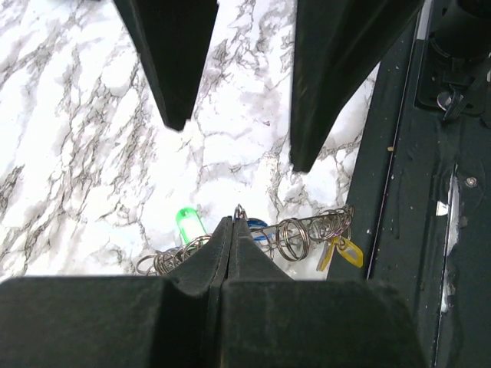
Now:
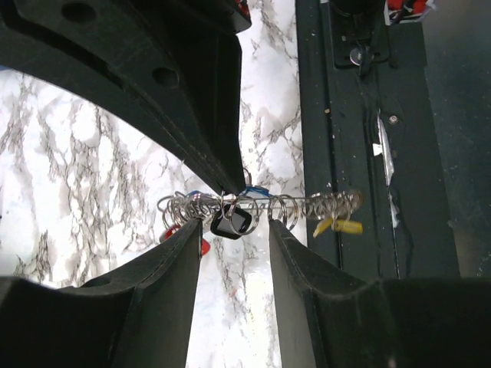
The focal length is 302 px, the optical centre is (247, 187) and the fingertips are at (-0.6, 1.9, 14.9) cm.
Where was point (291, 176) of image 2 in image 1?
[329, 204]
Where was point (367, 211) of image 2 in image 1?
[411, 278]
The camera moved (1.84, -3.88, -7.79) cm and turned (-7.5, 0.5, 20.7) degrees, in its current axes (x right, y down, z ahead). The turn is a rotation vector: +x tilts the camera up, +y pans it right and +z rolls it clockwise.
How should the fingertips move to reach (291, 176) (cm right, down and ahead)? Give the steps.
In image 1: (329, 204)
Lens distortion: small
With the camera's turn undone = (329, 204) rotated by (7.5, -0.5, -20.7) degrees = (320, 135)
Shift in y = 135 - 176 = -41 px
Pixels from centre = 135 - 187 = -52 px
Depth = (focal length * move down - pixels from centre * move ahead) / shift = (302 * (-3.88) - (-52) * (-7.79)) / (-41) = (-1171.76 - 405.08) / (-41) = -1576.84 / (-41) = 38.5 cm
Right of the camera = (x - centre x) * depth / focal length = (291 - 247) * 38.5 / 302 = 5.6 cm
Down from the camera = (y - centre y) * depth / focal length = (176 - 187) * 38.5 / 302 = -1.4 cm
Offset = (right, down, depth) - fingertips = (5.6, -1.4, 38.5) - (-0.6, 1.9, 14.9) = (6.2, -3.3, 23.6) cm
Between the fingers? no
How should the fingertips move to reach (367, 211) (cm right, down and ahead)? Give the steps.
In image 1: (411, 278)
Lens distortion: small
With the camera's turn undone = (411, 278) rotated by (7.5, -0.5, -20.7) degrees = (419, 176)
Shift in x = 419 - 367 = 52 px
Pixels from centre = 419 - 247 = 172 px
Depth = (focal length * move right - pixels from centre * move ahead) / shift = (302 * 1.84 - 172 * (-7.79)) / 52 = (555.68 - (-1339.88)) / 52 = 1895.56 / 52 = 36.5 cm
Right of the camera ≈ 14.7 cm
Down from the camera ≈ 2.9 cm
Offset = (right, down, depth) - fingertips = (14.7, 2.9, 36.5) - (-0.6, 1.9, 14.9) = (15.3, 1.0, 21.6) cm
Between the fingers? no
